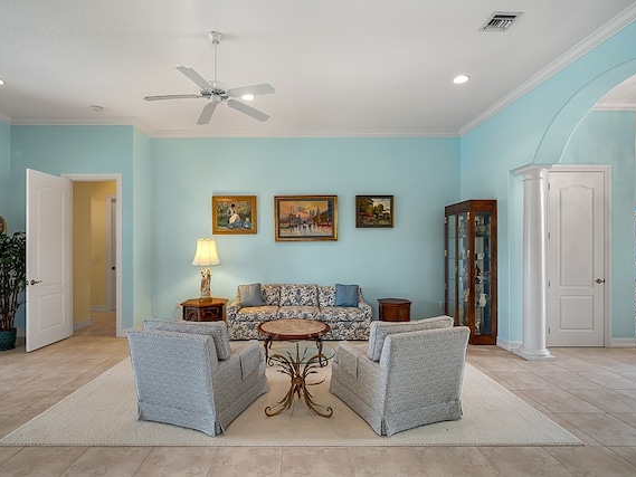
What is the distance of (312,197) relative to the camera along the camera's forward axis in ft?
19.9

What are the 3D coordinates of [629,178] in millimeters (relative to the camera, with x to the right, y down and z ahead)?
(4410, -856, 5214)

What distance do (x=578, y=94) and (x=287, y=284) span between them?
453 cm

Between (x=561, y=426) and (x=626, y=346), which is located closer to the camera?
(x=561, y=426)

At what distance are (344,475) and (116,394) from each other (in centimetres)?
240

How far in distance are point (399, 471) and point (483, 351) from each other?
3.15 m

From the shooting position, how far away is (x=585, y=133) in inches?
206

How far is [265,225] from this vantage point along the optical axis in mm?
6061

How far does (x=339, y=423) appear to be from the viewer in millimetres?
2865

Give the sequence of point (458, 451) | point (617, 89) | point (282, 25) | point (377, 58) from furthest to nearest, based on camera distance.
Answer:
1. point (617, 89)
2. point (377, 58)
3. point (282, 25)
4. point (458, 451)

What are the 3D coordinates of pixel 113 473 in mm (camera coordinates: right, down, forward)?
(-1317, 1510, 2208)

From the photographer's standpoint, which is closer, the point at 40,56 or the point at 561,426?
the point at 561,426

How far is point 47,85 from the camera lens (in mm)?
4180

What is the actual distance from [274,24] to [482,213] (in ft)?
12.6

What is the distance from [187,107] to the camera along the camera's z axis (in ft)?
16.2

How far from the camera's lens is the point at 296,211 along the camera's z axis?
607cm

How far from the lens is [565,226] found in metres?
5.24

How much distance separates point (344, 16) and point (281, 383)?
3.53 m

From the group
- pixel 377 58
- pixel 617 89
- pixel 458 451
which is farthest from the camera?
pixel 617 89

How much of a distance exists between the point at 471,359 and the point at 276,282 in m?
3.15

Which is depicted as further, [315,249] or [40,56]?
[315,249]

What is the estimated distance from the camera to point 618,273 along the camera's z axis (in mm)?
5202

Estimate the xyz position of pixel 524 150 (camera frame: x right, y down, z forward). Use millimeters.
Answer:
(2621, -1123, 4613)
